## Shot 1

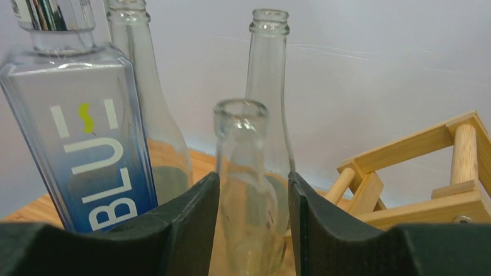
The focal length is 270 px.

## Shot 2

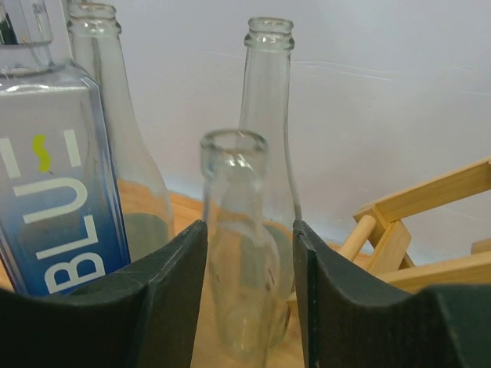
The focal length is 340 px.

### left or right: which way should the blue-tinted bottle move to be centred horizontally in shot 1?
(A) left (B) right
B

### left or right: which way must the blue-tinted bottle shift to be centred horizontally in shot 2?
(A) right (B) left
A

